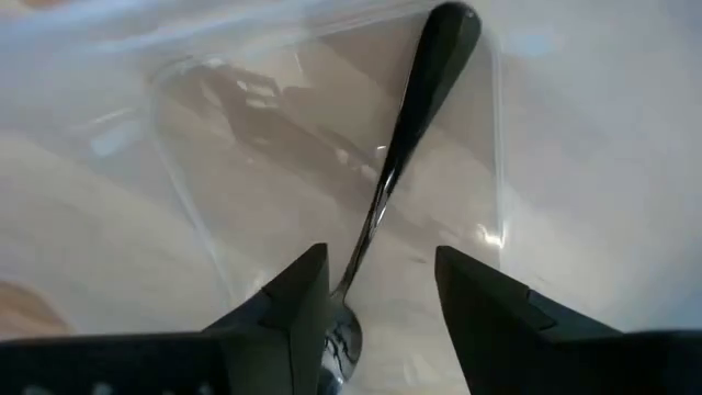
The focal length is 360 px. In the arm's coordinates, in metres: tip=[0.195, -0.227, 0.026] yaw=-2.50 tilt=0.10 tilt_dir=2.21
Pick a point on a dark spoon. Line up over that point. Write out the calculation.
Dark spoon: at (400, 143)
Where the gripper would land: (384, 201)
Gap right in the image ≈ 0.005 m
Gap up in the image ≈ 0.025 m
Image right, in the arm's axes = (cos(yaw), sin(yaw)) = (cos(-2.50), sin(-2.50)) = (-0.801, -0.598)
Image up, in the arm's axes = (-sin(yaw), cos(yaw)) = (0.598, -0.801)
Move = gap right × image right + gap up × image up = 0.005 × (-0.801, -0.598) + 0.025 × (0.598, -0.801) = (0.011, -0.023) m
New position = tip + move = (0.195, -0.227) + (0.011, -0.023) = (0.206, -0.250) m
Length of the move = √(0.011² + (-0.023)²) = 0.025 m
Lined up before the move (within 0.02 m)? 0.025 ≥ 0.02, so no
